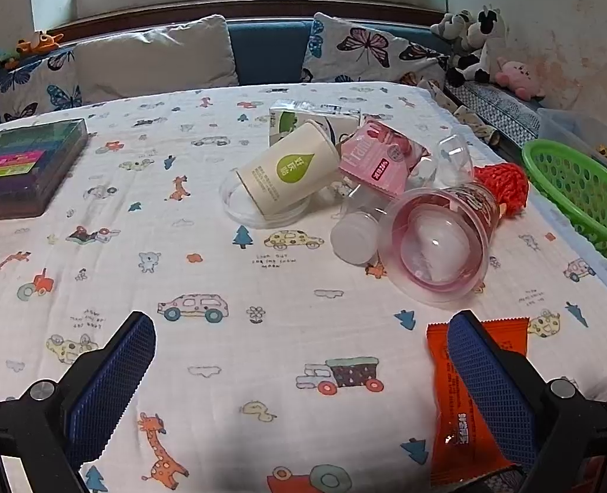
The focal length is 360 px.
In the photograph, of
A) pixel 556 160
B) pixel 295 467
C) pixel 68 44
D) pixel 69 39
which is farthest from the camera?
pixel 69 39

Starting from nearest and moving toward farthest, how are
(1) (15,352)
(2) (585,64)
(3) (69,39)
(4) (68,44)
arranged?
1. (1) (15,352)
2. (2) (585,64)
3. (4) (68,44)
4. (3) (69,39)

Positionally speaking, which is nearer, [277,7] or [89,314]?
[89,314]

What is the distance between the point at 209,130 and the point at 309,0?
132.8 centimetres

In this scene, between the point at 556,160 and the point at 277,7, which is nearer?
the point at 556,160

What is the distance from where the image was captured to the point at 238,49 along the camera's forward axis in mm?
1213

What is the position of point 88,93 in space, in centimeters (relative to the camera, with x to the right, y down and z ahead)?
(-77.5, -53.3, 104.8)

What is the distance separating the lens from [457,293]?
26.1 centimetres

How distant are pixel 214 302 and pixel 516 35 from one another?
158.9 cm

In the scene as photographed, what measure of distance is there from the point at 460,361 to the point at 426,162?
277 mm

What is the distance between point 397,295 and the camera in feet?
0.922

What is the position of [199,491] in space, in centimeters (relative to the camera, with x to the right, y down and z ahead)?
(-5.7, 14.0, 16.4)

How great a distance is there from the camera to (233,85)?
3.990 ft

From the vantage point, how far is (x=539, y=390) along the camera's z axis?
0.069 m

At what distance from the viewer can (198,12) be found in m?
1.335

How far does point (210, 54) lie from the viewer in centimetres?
112.2

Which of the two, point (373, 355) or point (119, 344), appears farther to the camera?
point (373, 355)

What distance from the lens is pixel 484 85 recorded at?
1.206 m

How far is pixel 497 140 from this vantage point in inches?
44.93

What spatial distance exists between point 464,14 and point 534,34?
0.448m

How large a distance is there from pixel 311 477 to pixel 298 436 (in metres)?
0.027

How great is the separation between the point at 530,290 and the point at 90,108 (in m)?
0.770

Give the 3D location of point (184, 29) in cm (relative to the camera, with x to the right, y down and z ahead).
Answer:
(-42.5, -76.5, 107.4)
